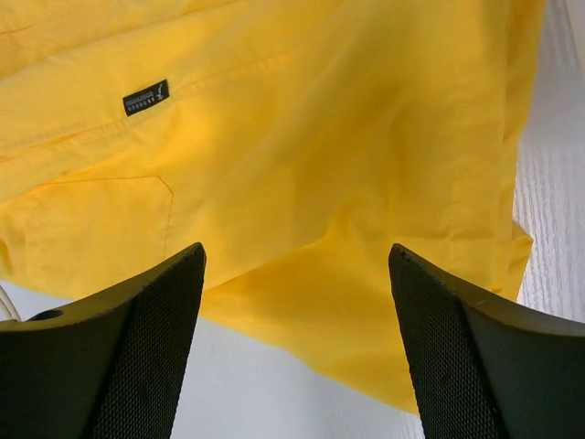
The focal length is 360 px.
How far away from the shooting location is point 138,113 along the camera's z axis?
280mm

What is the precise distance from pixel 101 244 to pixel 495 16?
0.342 m

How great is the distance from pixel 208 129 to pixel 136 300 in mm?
202

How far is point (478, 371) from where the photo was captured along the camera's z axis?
0.257 feet

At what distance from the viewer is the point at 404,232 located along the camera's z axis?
224mm

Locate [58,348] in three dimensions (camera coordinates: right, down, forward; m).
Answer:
(-0.042, 0.024, 0.061)

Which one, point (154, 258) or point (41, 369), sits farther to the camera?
point (154, 258)

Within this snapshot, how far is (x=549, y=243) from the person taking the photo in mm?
223

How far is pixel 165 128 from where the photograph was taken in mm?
278

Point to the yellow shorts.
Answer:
(320,119)

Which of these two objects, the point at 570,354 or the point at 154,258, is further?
the point at 154,258

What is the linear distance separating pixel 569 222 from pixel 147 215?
12.36 inches

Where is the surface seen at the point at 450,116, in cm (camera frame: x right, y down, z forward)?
(9.5, -6.1, 20.9)

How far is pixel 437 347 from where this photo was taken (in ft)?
0.326

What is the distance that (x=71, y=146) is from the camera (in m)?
0.298

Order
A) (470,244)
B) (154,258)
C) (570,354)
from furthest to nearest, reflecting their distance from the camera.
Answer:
(154,258) > (470,244) > (570,354)

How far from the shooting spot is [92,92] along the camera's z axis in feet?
0.934
